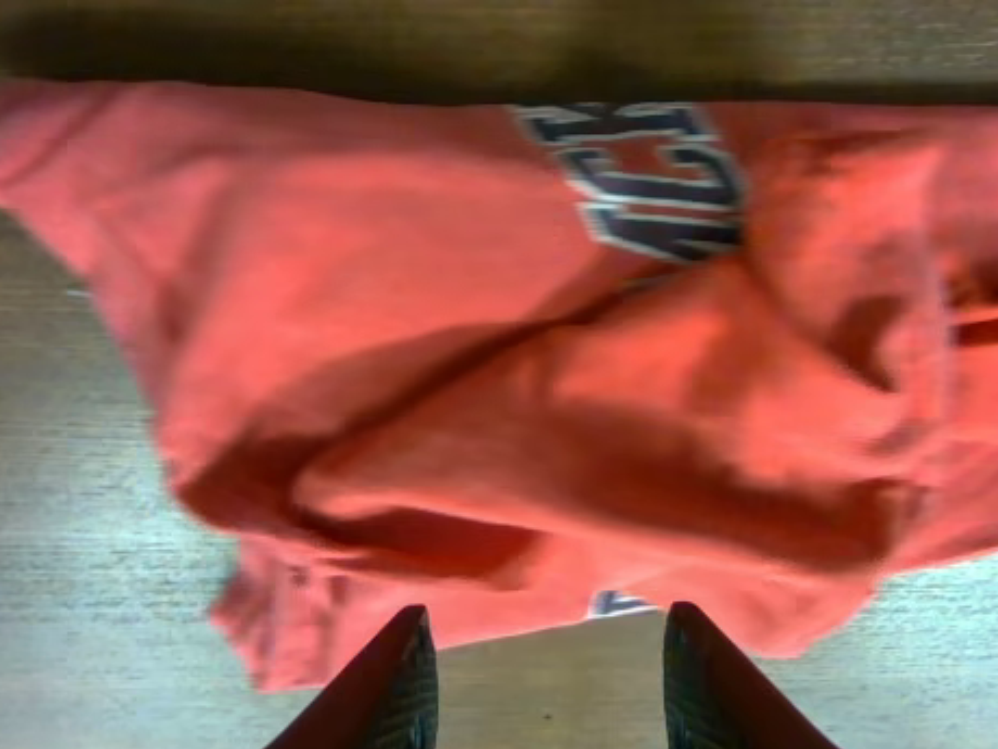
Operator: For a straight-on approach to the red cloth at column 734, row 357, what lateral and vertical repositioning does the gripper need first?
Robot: 4.3 centimetres to the right; 0.6 centimetres up
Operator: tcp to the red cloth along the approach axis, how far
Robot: 8.4 centimetres
